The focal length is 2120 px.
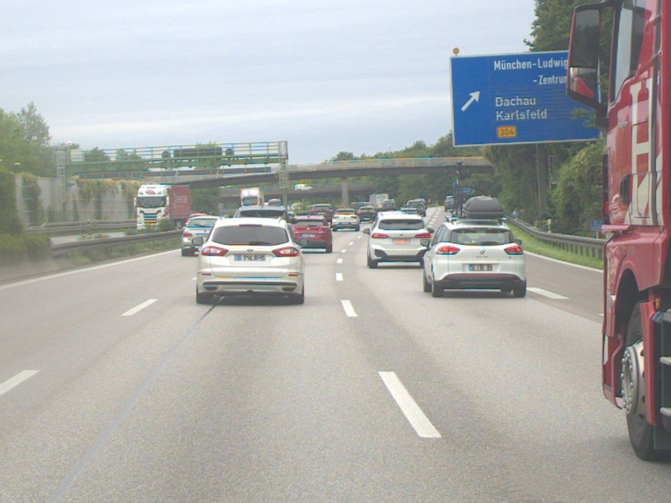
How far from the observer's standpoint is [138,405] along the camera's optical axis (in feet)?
55.0

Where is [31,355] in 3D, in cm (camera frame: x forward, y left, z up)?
(2257, 325, -111)

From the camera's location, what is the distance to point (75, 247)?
5709cm

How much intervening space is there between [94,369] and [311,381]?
244 centimetres

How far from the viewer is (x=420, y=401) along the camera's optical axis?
17193 millimetres

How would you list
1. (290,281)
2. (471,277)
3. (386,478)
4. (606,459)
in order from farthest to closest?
(471,277) > (290,281) > (606,459) > (386,478)

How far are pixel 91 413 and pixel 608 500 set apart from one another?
5596 mm

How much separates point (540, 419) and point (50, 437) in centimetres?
379

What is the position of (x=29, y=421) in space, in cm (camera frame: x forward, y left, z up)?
(1542, 223, -123)

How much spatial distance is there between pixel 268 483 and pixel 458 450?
2.16m

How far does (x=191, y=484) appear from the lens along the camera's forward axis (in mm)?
11961

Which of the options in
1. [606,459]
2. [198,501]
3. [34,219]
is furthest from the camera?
[34,219]

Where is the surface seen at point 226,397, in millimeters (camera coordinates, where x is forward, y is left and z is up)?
(17555, 900, -1200)

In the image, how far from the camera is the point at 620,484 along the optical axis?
1218 cm

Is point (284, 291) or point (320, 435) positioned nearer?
point (320, 435)

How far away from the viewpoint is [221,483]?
1203 cm

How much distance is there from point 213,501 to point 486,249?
26.4 meters

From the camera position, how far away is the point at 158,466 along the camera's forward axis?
12.7 metres

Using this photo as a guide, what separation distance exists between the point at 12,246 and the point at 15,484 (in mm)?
35463

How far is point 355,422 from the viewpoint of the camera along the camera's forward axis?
15.4m

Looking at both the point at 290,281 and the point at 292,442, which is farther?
the point at 290,281

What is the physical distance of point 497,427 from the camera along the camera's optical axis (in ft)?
50.3

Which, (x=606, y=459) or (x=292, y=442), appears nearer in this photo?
(x=606, y=459)
